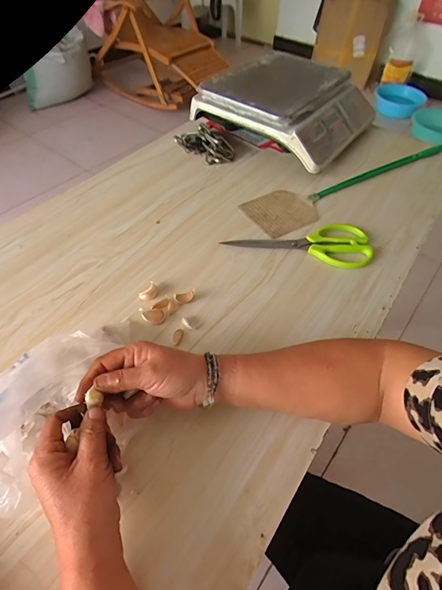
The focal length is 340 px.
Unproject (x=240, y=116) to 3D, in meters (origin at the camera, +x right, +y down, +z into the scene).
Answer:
(0.040, -0.360, 0.696)

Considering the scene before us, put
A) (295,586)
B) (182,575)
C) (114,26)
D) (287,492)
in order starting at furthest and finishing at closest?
1. (114,26)
2. (295,586)
3. (287,492)
4. (182,575)

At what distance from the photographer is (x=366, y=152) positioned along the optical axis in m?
0.792

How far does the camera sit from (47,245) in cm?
55.9

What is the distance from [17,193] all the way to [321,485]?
189.1 cm

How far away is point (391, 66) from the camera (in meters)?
2.066

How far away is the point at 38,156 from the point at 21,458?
6.544ft

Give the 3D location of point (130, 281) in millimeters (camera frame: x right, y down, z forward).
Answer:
(-136, -20, 519)

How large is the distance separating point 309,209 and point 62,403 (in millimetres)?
504

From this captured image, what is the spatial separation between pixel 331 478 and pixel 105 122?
238.5cm

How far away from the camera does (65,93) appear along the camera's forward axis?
2.234 m

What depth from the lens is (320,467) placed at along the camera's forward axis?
1.016 metres

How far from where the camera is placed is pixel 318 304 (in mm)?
511

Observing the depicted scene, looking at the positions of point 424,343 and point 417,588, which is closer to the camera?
point 417,588

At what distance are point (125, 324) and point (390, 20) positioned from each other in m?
2.495

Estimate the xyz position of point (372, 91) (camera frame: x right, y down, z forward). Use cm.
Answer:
(105.6, -141.3, 239.4)

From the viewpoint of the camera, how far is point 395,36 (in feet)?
6.957

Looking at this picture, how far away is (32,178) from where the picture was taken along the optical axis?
180.3cm

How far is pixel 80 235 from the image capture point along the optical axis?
576 mm

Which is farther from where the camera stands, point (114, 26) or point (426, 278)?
point (114, 26)

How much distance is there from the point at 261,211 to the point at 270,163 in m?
0.158

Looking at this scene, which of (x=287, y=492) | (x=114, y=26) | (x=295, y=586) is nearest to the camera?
(x=287, y=492)

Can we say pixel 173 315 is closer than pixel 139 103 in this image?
Yes
